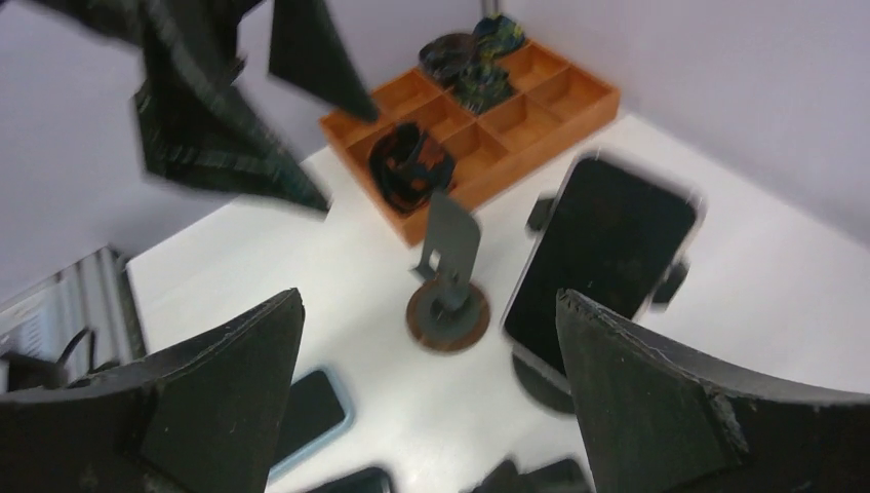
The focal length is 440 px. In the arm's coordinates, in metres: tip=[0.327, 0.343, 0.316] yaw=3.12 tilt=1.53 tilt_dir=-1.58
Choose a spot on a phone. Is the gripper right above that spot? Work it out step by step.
Phone: pixel (605, 247)
Spot straight below the gripper: (491, 471)
Gap right in the picture ≈ 0.087 m
Gap up in the picture ≈ 0.078 m
Picture right, in the arm's axes = (cos(yaw), sin(yaw)) = (cos(3.12), sin(3.12)) = (-1.000, 0.022)
Picture up, in the arm's axes = (-sin(yaw), cos(yaw)) = (-0.022, -1.000)
Move = gap right × picture right + gap up × picture up = 0.087 × (-1.000, 0.022) + 0.078 × (-0.022, -1.000) = (-0.089, -0.076) m
Goal = tip + move = (0.327, 0.343) + (-0.089, -0.076) = (0.238, 0.267) m
Distance to move = √((-0.089)² + (-0.076)²) = 0.117 m
Lined up (within 0.02 m)? 0.117 ≥ 0.02, so no
